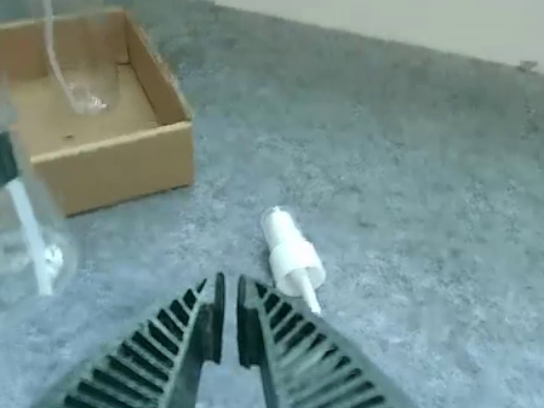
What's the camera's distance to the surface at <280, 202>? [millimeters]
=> 301
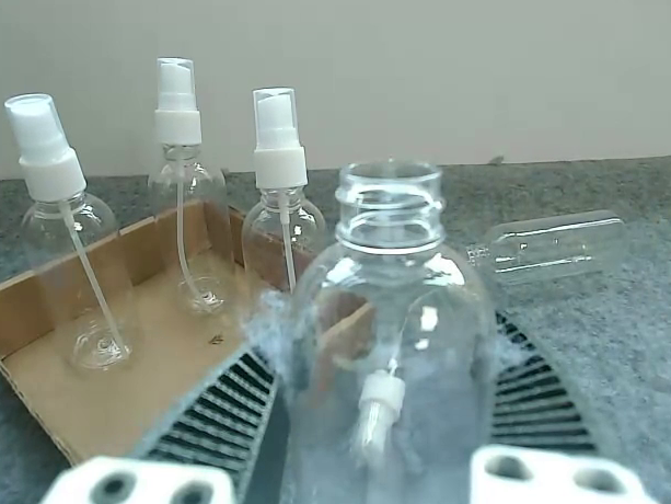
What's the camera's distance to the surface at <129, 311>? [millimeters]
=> 277
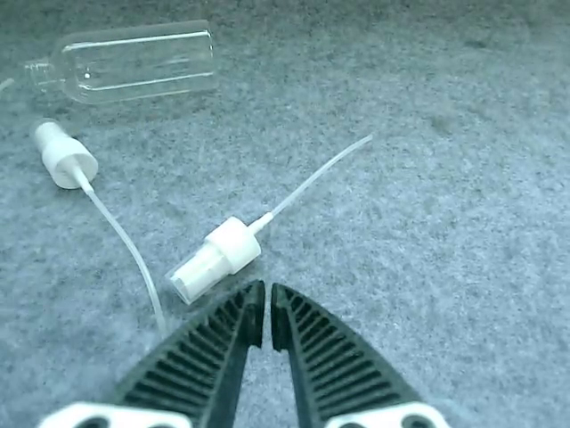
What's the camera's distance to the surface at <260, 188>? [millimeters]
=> 224
